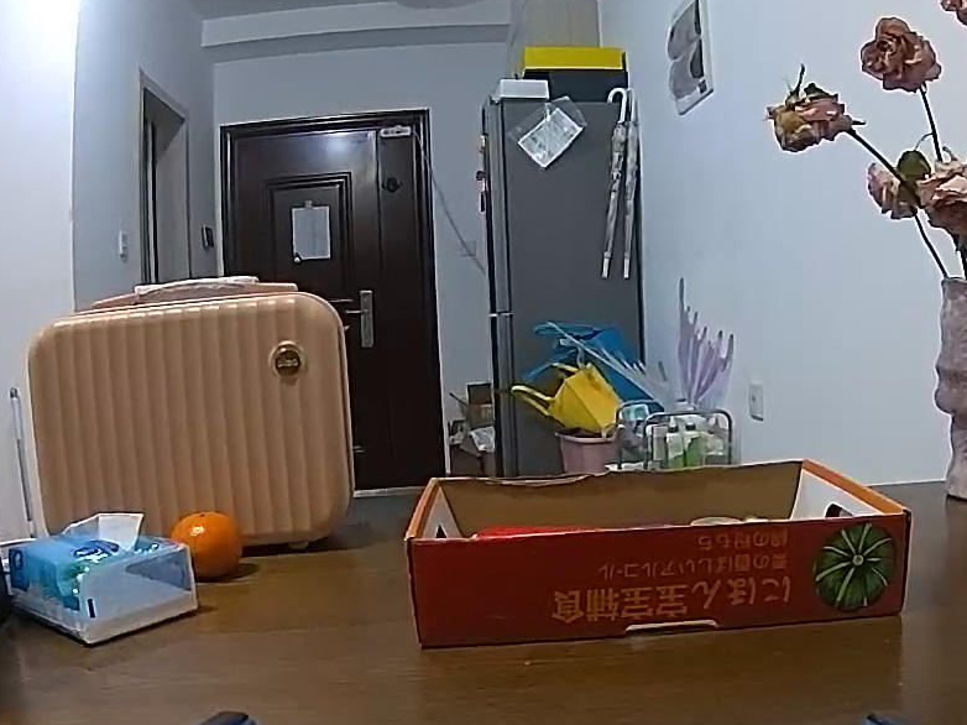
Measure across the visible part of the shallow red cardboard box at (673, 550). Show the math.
True size: about 32.4 cm
Endpoints: (409, 564), (908, 539)
Apparent size = sqrt((908 - 409)^2 + (564 - 539)^2) = 500 px
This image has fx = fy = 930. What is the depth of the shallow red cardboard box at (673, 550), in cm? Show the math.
Depth = focal length * true size / apparent size = 930 * 32.4 / 500 = 60.3 cm
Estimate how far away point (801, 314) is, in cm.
199.2
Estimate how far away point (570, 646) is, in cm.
57.0
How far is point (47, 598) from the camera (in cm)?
60.6
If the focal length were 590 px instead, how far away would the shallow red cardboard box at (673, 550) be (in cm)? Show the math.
Depth = focal length * true size / apparent size = 590 * 32.4 / 500 = 38.2 cm
